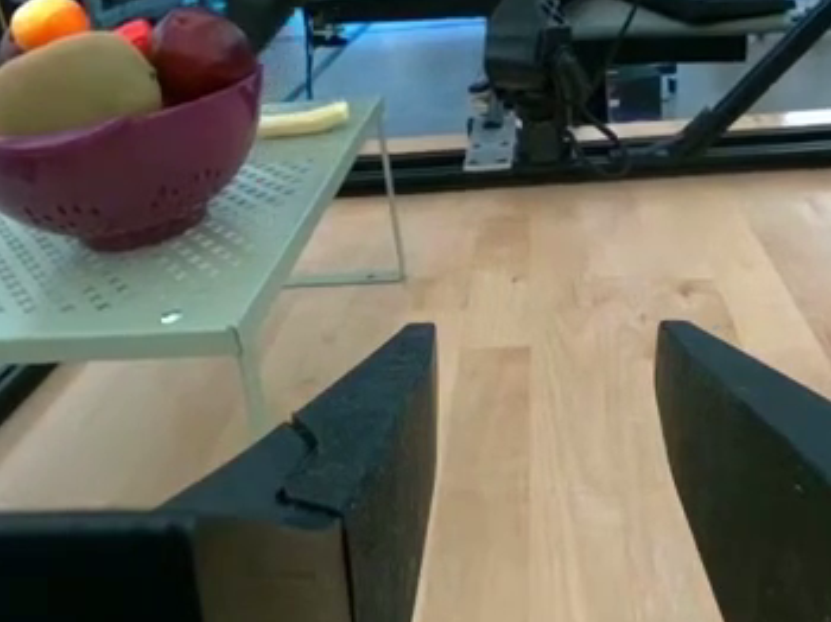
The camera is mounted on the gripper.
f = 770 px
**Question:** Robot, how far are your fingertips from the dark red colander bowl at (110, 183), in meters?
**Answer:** Around 0.262 meters to the dark red colander bowl at (110, 183).

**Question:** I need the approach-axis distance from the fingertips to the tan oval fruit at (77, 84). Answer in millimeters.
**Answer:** Around 205 millimeters to go.

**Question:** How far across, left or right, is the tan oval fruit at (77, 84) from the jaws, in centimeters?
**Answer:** 16.7 centimeters left.

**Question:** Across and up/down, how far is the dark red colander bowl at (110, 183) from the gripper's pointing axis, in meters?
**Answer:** The sideways and vertical offset from the gripper's axis to the dark red colander bowl at (110, 183) is 0.160 meters left and 0.041 meters down.

